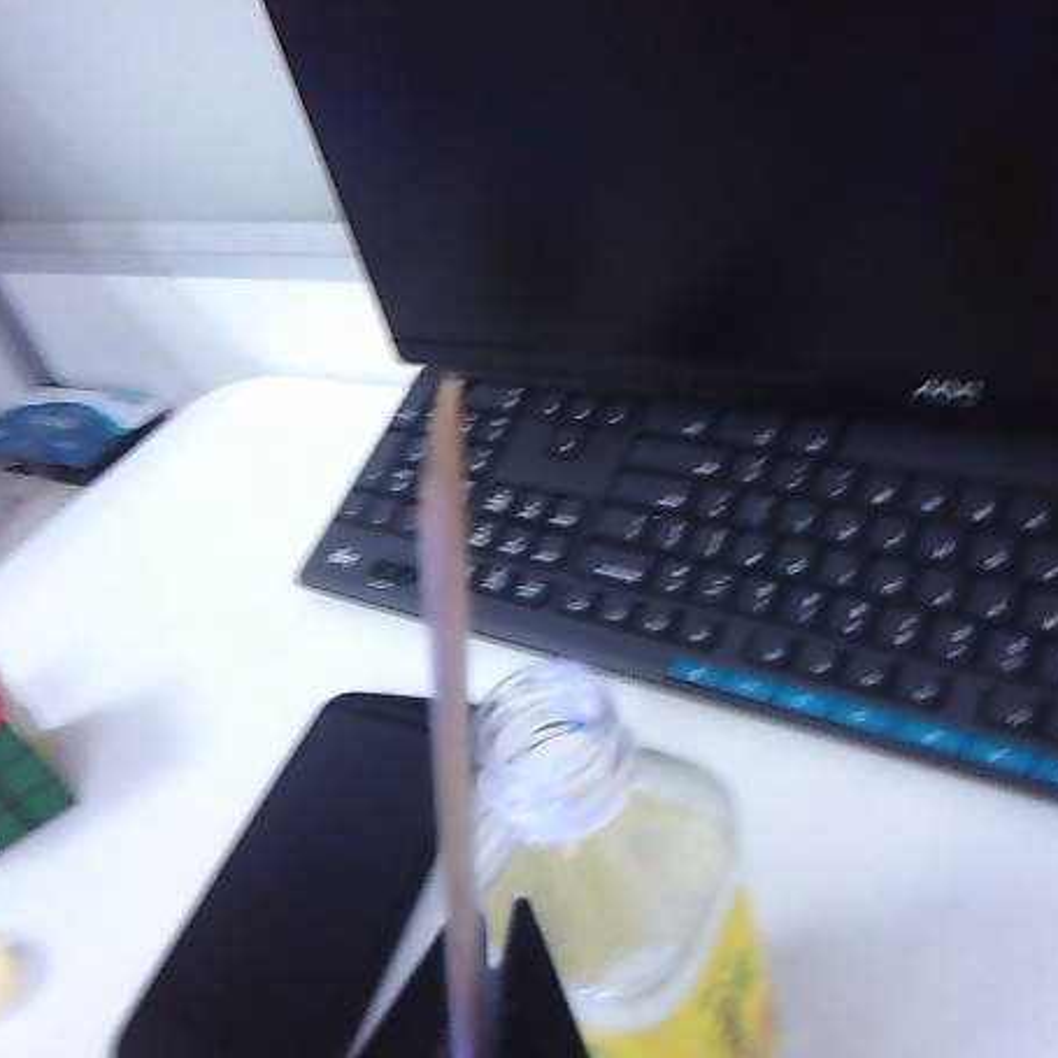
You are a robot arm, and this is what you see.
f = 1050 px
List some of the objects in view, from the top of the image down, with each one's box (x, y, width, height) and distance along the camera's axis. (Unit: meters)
- clear plastic bottle: [479, 663, 295, 395]; 0.218 m
- black smartphone: [116, 693, 319, 365]; 0.366 m

